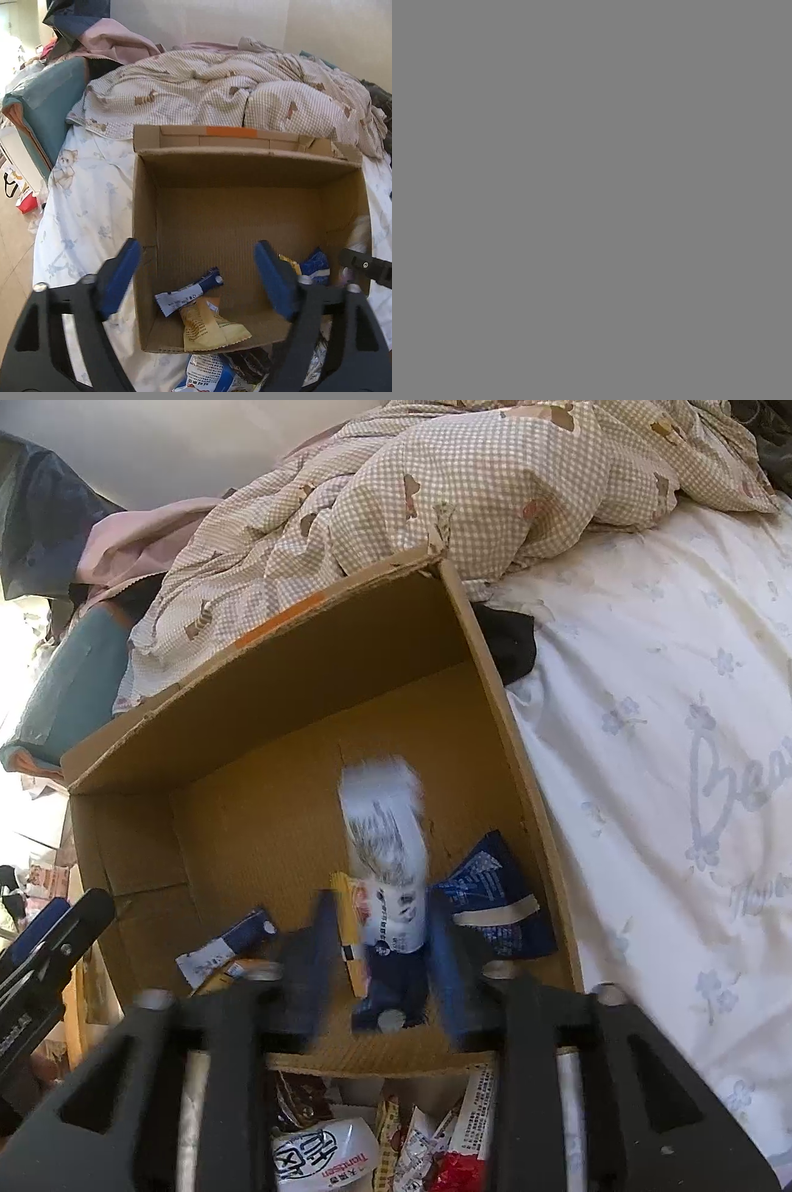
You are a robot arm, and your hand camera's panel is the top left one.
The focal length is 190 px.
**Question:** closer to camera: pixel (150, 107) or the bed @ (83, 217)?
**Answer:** the bed @ (83, 217)

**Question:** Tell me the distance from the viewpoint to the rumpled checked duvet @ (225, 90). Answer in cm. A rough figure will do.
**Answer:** 42cm

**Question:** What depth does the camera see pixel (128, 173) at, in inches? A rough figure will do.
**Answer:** 14in

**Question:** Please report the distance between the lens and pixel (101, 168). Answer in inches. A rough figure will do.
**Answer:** 14in

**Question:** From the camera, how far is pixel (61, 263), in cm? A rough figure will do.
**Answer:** 23cm

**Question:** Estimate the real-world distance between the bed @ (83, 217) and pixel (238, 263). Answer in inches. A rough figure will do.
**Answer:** 10in

